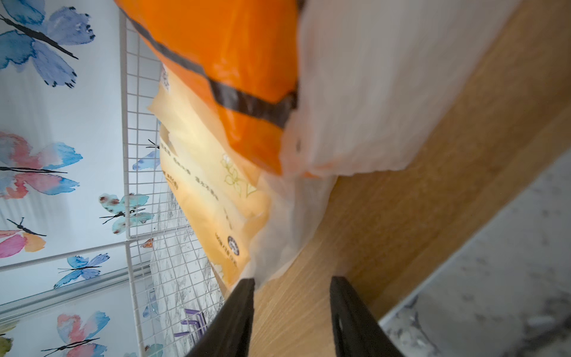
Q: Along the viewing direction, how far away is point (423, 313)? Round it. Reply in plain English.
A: 0.09 m, roughly.
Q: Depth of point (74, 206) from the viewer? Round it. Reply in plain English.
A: Estimated at 0.41 m.
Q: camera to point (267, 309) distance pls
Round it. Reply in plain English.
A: 0.15 m from the camera.
